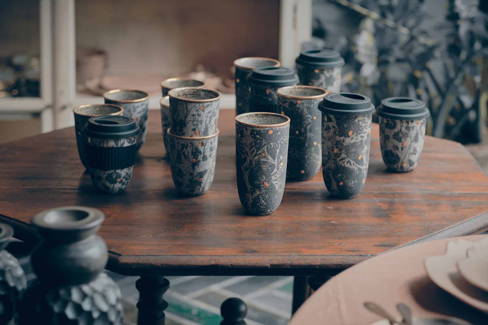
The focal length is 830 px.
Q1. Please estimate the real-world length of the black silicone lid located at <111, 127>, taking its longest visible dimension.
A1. 0.3 feet

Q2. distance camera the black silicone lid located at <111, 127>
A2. 4.4 feet

